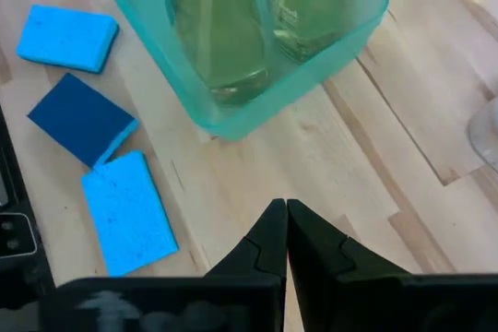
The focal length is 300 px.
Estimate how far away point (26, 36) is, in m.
0.334
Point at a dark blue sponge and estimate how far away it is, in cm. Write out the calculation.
Pixel: (87, 124)
Edges: (62, 146), (102, 96)
Size in the image = √((102 - 62)² + (146 - 96)²) = 64 px
Real size ≈ 6.2 cm
Distance from the camera = focal length × real size / size in the image = 300 × 6.2 / 64 = 29.1 cm
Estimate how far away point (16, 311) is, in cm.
27.7
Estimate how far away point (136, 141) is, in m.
0.308
